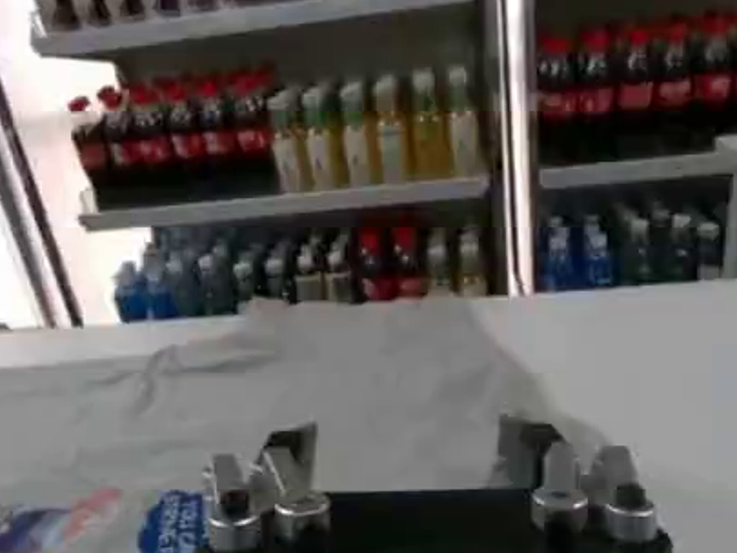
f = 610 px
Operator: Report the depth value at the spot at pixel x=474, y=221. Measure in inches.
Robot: Approx. 55.3in
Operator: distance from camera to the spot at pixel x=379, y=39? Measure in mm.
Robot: Approx. 1459mm
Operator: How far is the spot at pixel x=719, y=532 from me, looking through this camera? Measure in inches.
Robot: Approx. 9.7in
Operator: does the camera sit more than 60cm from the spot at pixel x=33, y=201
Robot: Yes
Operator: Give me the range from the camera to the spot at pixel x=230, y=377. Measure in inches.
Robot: Approx. 17.1in
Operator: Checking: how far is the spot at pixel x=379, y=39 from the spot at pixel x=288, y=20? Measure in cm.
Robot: Approx. 35.8cm
